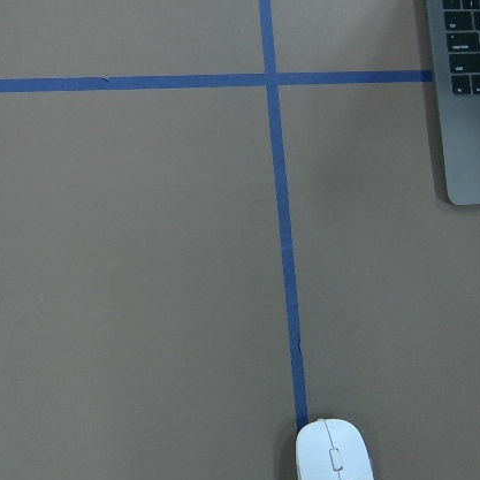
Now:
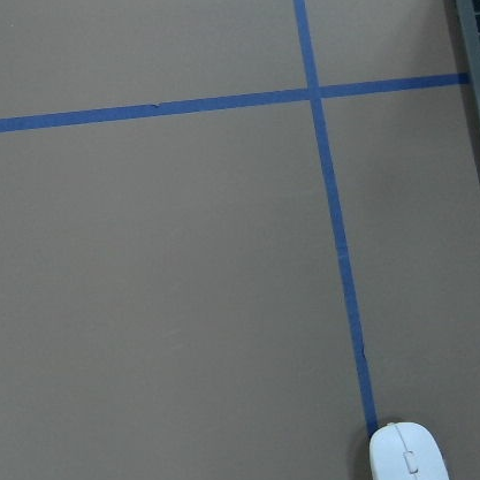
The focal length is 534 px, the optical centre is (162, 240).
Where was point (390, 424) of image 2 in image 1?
[320, 419]
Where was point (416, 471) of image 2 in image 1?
[340, 468]
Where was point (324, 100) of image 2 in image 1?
[280, 87]
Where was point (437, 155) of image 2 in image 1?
[393, 153]
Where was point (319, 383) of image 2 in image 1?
[251, 374]
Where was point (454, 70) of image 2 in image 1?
[417, 67]
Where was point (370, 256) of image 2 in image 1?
[314, 249]
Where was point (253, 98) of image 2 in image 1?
[208, 79]
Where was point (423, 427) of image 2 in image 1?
[351, 425]
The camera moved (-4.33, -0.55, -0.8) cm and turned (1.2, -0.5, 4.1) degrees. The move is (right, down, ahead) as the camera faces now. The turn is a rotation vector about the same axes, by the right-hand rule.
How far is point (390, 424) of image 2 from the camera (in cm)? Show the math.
In image 1: (320, 419)
Lens distortion: small
Corrected for the turn = (320, 419) rotated by (-1.2, 0.5, -4.1) degrees = (339, 420)
Parallax in x = 339 - 390 = -51 px
Pixels from centre = 339 - 162 = 177 px
Depth = (focal length * move right - pixels from centre * move ahead) / parallax = (534 * (-4.33) - 177 * (-0.8)) / (-51) = (-2312.22 - (-141.6)) / (-51) = -2170.62 / (-51) = 42.6 cm
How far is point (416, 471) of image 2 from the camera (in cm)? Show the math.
In image 1: (340, 468)
Lens distortion: small
Corrected for the turn = (340, 468) rotated by (-1.2, 0.5, -4.1) degrees = (363, 468)
Parallax in x = 363 - 416 = -53 px
Pixels from centre = 363 - 162 = 201 px
Depth = (focal length * move right - pixels from centre * move ahead) / parallax = (534 * (-4.33) - 201 * (-0.8)) / (-53) = (-2312.22 - (-160.8)) / (-53) = -2151.42 / (-53) = 40.6 cm
